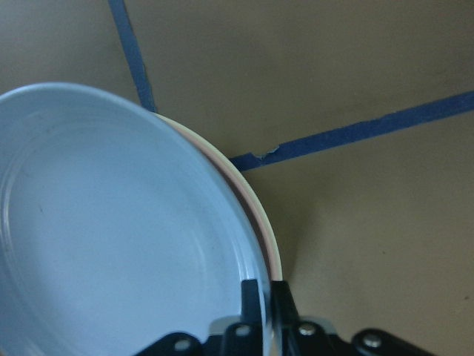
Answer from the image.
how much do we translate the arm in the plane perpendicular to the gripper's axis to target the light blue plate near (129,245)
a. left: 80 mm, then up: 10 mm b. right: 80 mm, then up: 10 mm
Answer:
a
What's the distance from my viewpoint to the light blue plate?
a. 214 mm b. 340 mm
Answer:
a
